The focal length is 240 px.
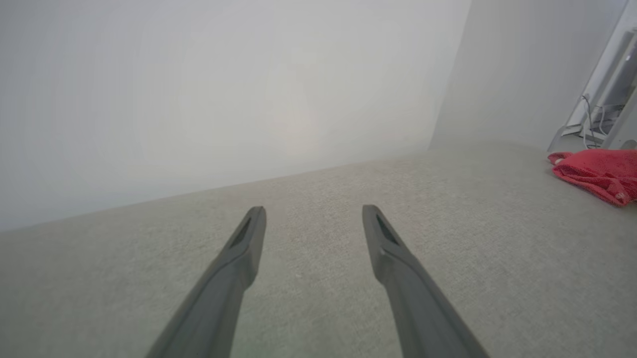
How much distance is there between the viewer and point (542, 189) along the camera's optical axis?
33.3cm

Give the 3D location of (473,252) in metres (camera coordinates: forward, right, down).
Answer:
(0.221, 0.142, 0.057)

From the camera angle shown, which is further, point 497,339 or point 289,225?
point 289,225

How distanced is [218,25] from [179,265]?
1.168ft

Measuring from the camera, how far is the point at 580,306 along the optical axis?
18.1 cm

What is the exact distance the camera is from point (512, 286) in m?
0.193

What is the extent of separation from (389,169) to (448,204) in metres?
0.106

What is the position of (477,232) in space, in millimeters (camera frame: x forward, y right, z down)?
(244, 160, 43)

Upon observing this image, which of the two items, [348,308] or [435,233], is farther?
[435,233]

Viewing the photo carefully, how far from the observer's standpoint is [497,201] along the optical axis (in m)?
0.297

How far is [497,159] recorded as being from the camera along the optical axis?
0.428 meters

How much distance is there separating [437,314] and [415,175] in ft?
1.030

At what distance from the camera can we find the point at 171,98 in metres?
0.381

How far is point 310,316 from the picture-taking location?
0.164m

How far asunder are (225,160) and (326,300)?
373 millimetres

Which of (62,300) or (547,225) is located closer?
(62,300)

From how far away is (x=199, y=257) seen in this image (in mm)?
204
